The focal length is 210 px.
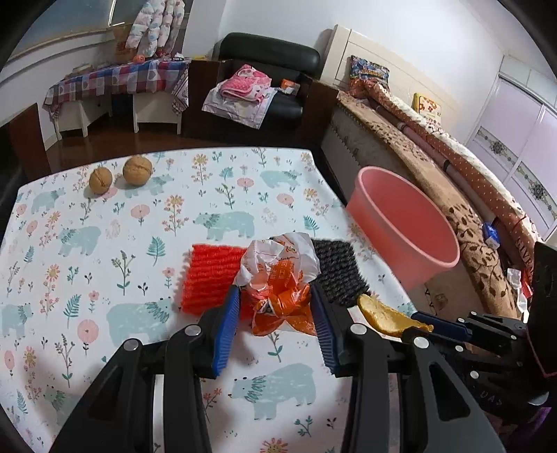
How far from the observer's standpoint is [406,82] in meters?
1.36

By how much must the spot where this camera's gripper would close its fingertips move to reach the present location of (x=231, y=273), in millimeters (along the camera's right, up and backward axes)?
(-36, 6, -36)

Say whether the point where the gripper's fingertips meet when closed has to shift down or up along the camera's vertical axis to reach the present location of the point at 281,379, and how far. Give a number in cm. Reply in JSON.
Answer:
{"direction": "down", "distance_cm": 7.4}

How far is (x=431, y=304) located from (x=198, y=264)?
2.027 ft

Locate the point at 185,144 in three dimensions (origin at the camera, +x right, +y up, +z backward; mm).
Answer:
(-587, 591, -1197)

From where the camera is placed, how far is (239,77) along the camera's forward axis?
1.07 metres

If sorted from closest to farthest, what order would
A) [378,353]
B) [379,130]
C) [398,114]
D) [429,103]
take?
[378,353] → [379,130] → [398,114] → [429,103]

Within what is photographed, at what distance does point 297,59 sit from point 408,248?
68.66 inches

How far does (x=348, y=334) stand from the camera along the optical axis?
7.5 cm

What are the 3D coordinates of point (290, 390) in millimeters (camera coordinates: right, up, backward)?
(10, -117, -133)

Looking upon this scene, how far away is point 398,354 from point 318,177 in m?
0.29

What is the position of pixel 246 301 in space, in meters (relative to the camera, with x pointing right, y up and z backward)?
(-0.017, -0.038, -0.120)

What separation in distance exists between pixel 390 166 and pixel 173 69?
128.6 centimetres

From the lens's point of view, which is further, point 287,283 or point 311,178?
point 311,178

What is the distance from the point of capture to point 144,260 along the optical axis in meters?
0.17

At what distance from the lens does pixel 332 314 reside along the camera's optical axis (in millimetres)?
89

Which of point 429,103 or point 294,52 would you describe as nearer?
point 294,52

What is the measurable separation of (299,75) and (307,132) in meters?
0.58

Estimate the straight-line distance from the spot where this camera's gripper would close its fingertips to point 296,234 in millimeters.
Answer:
40

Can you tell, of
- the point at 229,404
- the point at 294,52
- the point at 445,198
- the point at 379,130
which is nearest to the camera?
the point at 229,404

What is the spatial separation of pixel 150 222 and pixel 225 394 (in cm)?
17.7

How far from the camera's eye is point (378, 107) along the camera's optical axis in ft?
3.69

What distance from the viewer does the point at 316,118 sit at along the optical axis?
3.894 feet

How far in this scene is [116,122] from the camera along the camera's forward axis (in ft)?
4.08

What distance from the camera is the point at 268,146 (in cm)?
131.0

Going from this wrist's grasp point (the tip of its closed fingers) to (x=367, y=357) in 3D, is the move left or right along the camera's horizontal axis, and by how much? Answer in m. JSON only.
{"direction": "right", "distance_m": 0.032}
